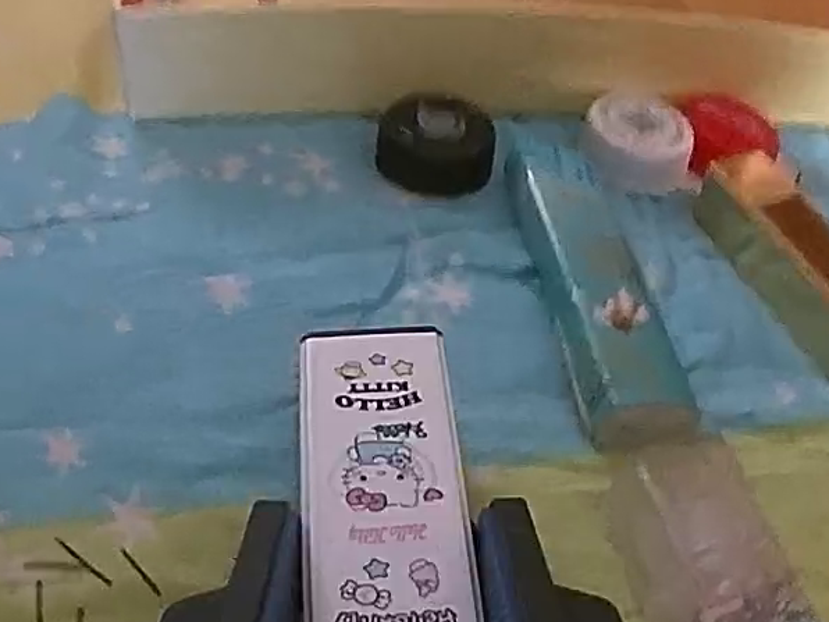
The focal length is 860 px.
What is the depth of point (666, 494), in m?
0.13
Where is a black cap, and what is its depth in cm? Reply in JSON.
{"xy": [437, 145], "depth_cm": 20.3}
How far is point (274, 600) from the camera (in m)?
0.10
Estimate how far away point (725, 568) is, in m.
0.12
